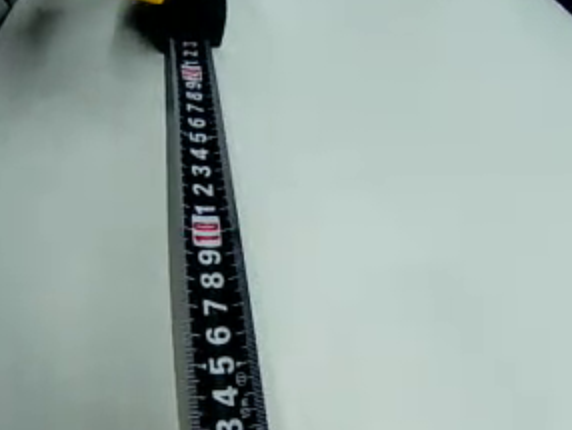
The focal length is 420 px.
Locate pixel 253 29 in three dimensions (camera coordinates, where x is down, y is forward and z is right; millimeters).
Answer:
(-120, 253, -17)

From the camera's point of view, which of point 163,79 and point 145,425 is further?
point 163,79

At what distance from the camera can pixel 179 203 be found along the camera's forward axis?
157mm

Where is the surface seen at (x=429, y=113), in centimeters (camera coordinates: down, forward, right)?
(-5.9, 22.4, 8.0)

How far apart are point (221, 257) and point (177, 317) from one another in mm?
26

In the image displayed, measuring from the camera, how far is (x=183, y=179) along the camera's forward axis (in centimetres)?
16.2

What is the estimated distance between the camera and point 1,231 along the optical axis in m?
0.157

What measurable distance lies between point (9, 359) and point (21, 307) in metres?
0.022

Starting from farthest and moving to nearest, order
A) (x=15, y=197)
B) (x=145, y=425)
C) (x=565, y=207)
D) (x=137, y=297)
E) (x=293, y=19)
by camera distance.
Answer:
(x=293, y=19) > (x=565, y=207) > (x=15, y=197) > (x=137, y=297) > (x=145, y=425)

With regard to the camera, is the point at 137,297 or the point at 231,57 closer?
the point at 137,297

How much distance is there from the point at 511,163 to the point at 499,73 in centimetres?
9.5

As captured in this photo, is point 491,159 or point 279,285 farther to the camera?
point 491,159

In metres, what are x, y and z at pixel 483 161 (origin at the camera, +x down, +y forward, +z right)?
(-0.033, 0.209, 0.105)

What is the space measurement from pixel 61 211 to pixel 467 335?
176 millimetres

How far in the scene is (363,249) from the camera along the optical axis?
16.8 centimetres

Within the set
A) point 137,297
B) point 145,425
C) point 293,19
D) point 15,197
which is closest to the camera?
point 145,425

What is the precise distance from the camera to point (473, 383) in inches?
5.60

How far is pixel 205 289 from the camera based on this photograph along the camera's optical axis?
13.4 centimetres

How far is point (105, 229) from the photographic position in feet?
0.529

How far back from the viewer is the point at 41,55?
9.14 inches

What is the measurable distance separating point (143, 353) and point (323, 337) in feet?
0.210

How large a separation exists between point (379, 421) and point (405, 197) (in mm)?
98

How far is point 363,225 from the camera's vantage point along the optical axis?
0.175m
